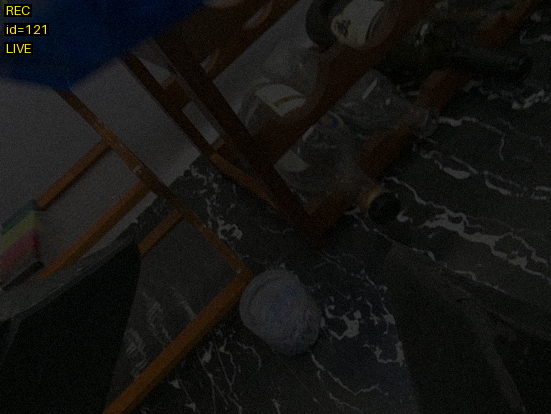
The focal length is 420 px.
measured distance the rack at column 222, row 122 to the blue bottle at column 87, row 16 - 12.3cm.
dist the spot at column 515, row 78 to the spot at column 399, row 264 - 36.8cm.
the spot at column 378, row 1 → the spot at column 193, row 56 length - 33.2cm.
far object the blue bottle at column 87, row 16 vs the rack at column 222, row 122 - The rack.
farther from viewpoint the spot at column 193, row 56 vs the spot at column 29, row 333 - The spot at column 193, row 56.
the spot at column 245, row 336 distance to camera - 40.9cm.
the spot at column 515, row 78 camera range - 41.0cm.
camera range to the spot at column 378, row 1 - 50.9cm.
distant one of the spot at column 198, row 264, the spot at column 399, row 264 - The spot at column 198, row 264.
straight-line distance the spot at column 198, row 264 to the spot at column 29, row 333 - 40.9cm.
